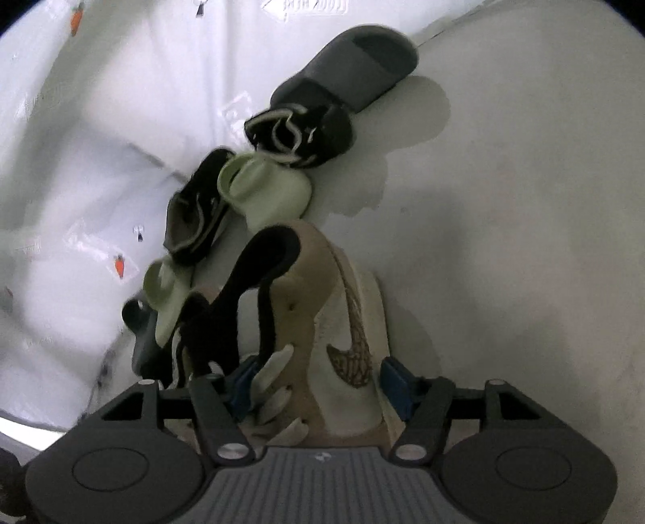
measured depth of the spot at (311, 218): 32.9 centimetres
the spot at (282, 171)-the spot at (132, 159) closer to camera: the spot at (282, 171)
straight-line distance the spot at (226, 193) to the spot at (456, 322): 37.4 centimetres
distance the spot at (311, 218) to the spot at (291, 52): 34.5 centimetres
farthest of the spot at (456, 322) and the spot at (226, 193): the spot at (226, 193)
